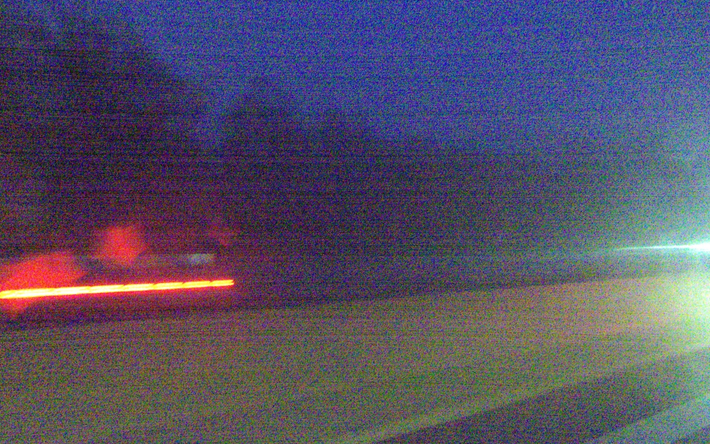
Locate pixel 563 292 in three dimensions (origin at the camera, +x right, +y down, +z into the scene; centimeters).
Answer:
(220, 71, 481)

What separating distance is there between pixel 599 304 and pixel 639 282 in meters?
1.00

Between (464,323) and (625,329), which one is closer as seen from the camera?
(464,323)

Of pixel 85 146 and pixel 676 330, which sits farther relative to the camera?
pixel 85 146

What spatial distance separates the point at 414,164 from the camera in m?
52.2

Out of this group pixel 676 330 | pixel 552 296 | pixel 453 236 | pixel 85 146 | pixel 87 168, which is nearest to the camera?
pixel 552 296

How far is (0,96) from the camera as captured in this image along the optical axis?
595 inches

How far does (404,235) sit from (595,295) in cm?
3986

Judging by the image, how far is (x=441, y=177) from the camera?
5365 centimetres

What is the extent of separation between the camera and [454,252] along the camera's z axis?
45.4 meters

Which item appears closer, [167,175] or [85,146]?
[167,175]

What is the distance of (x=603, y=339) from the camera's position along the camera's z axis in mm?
5054

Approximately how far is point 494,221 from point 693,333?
4919 cm

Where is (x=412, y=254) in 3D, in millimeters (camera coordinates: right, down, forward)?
(5328, 2972, 41812)

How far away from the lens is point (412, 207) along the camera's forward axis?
48065 millimetres

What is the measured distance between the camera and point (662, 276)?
6030 millimetres

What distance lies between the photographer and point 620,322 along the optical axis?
17.4ft

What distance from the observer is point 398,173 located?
208 feet

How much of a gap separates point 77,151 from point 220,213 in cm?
1454

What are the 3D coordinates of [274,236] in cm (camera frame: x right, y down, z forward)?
(-670, 113, 3631)

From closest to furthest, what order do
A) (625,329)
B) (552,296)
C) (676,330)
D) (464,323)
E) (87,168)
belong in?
(464,323) → (552,296) → (625,329) → (676,330) → (87,168)

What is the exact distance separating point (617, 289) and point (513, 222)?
53502 millimetres

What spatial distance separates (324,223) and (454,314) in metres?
35.7
